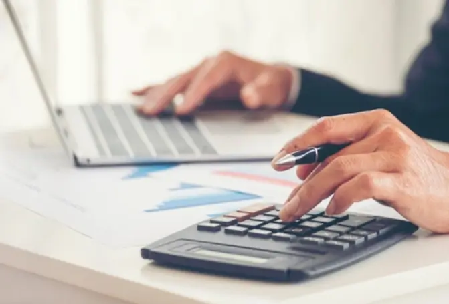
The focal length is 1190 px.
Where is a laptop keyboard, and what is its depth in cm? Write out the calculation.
Pixel: (144, 133)
Endpoints: (87, 121), (216, 151)
Apparent size = sqrt((216 - 87)**2 + (151 - 121)**2) = 132 px
True size ~ 11.8 cm
Depth = focal length * true size / apparent size = 1190 * 11.8 / 132 = 106.4 cm
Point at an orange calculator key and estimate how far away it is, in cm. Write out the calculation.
Pixel: (257, 208)
Endpoints: (237, 211), (274, 206)
Apparent size = sqrt((274 - 237)**2 + (211 - 206)**2) = 37 px
True size ~ 2.4 cm
Depth = focal length * true size / apparent size = 1190 * 2.4 / 37 = 77.2 cm
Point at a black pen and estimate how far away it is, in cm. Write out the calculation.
Pixel: (310, 155)
Endpoints: (276, 164), (349, 143)
Apparent size = sqrt((349 - 276)**2 + (164 - 143)**2) = 76 px
True size ~ 5.0 cm
Depth = focal length * true size / apparent size = 1190 * 5.0 / 76 = 78.3 cm
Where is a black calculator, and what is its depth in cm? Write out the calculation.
Pixel: (277, 243)
Endpoints: (140, 251), (415, 229)
Apparent size = sqrt((415 - 140)**2 + (251 - 229)**2) = 276 px
True size ~ 16.6 cm
Depth = focal length * true size / apparent size = 1190 * 16.6 / 276 = 71.6 cm
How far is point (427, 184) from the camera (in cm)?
76.7
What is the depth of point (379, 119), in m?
0.789
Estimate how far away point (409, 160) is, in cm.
76.6
